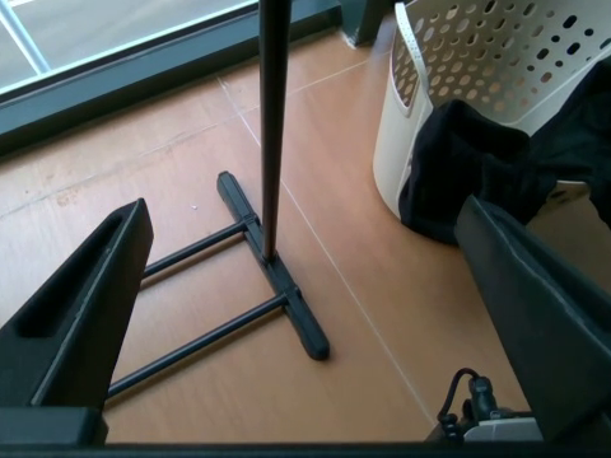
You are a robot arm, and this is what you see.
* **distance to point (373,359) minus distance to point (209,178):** -0.136 m
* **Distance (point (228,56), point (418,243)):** 0.629 m
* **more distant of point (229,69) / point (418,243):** point (229,69)
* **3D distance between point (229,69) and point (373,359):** 0.756 m
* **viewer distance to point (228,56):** 0.998 m
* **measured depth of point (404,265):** 0.816 m
